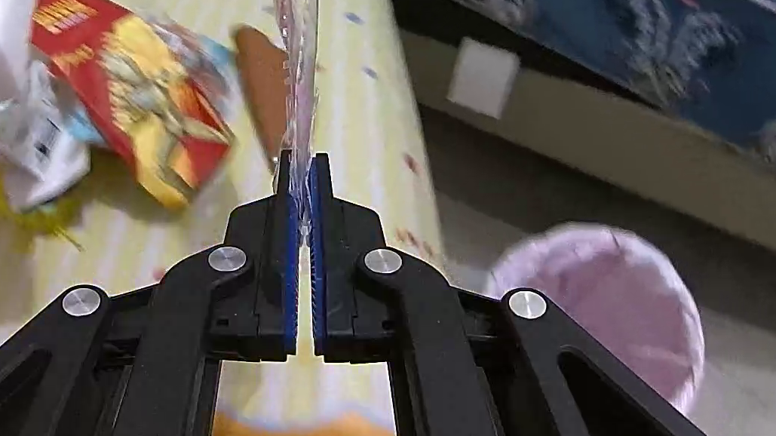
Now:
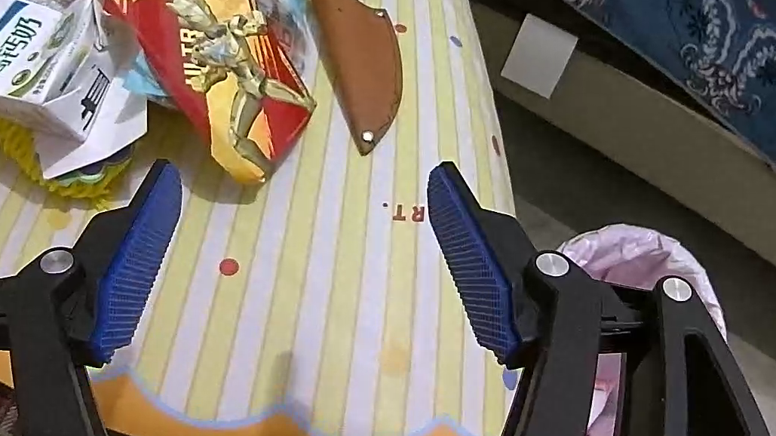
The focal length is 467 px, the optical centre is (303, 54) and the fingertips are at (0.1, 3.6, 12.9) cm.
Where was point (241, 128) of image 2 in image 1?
[164, 162]
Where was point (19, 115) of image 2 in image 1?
out of view
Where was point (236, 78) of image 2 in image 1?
[160, 121]
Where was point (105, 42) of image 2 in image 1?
[53, 98]
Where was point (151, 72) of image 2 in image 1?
[89, 119]
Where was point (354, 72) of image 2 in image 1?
[271, 109]
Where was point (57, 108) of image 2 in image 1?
[19, 154]
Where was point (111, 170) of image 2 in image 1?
[64, 202]
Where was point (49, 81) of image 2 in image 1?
[11, 132]
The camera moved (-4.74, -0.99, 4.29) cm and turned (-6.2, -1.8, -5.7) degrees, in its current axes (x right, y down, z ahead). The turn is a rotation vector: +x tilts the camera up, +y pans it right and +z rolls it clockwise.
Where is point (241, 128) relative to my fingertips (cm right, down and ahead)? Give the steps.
Same point in image 1: (164, 162)
Lens distortion: too large to triangulate
Estimated depth ≈ 23.0 cm
Right of the camera = (x - centre x) × depth / focal length = (241 - 303) × 23.0 / 467 = -3.1 cm
Down from the camera = (y - centre y) × depth / focal length = (128 - 54) × 23.0 / 467 = 3.6 cm
Offset = (right, down, depth) - fingertips = (-3.1, 3.6, 23.0) - (0.1, 3.6, 12.9) = (-3.2, 0.0, 10.1) cm
Between the fingers? no
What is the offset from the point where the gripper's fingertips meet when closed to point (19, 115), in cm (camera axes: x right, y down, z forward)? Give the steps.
Same point in image 1: out of view, so can't triangulate
Estimated depth ≈ 20.3 cm
Right of the camera ≈ -14.4 cm
Down from the camera ≈ 3.1 cm
Offset = (right, down, depth) - fingertips = (-14.4, 3.1, 20.3) - (0.1, 3.6, 12.9) = (-14.5, -0.5, 7.4) cm
Between the fingers? no
